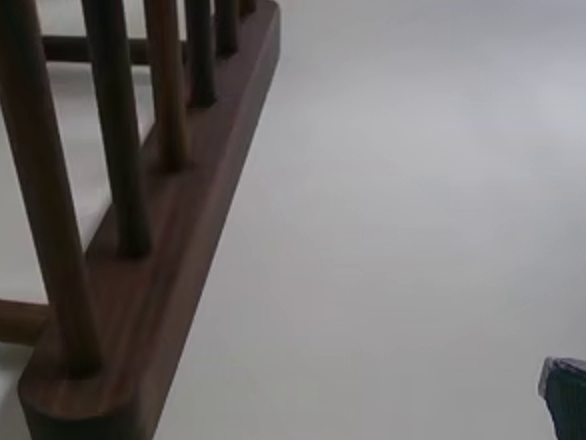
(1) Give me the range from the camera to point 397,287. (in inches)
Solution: It's roughly 8.0 in from the lens.
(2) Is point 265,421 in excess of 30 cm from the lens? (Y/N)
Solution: N.
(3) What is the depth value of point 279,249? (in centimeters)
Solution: It's roughly 21.4 cm from the lens.
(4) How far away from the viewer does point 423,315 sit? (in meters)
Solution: The depth is 0.193 m.
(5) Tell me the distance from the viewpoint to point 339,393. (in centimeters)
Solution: I'd estimate 17.1 cm.
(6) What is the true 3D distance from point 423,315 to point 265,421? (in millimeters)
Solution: Estimated: 51 mm.
